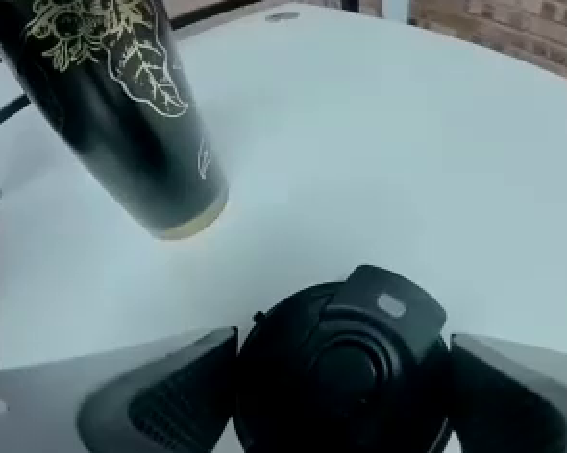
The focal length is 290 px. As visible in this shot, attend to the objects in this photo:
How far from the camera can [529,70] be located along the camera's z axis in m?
0.227

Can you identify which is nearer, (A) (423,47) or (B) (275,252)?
(B) (275,252)

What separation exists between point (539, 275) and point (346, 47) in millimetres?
337

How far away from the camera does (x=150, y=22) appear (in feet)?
0.363

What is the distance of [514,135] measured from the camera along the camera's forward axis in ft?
0.587

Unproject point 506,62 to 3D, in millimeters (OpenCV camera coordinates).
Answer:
(258, -195, 243)

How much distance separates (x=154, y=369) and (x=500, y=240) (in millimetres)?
175

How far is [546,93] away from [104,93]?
366mm

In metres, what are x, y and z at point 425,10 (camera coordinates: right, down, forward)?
(0.473, -0.769, 0.769)

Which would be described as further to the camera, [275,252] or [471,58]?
[471,58]

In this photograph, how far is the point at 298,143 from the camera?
0.743 ft

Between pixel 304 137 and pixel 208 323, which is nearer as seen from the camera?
pixel 208 323

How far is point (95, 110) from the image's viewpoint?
12.2 cm

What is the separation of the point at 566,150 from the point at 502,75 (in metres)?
0.129

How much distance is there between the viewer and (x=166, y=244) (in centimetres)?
19.4

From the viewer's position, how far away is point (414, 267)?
14.5 centimetres

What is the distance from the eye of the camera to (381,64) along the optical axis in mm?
280

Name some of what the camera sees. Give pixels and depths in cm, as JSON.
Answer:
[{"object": "lid", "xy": [348, 384], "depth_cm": 9.5}, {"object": "white counter", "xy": [542, 214], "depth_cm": 13.7}]
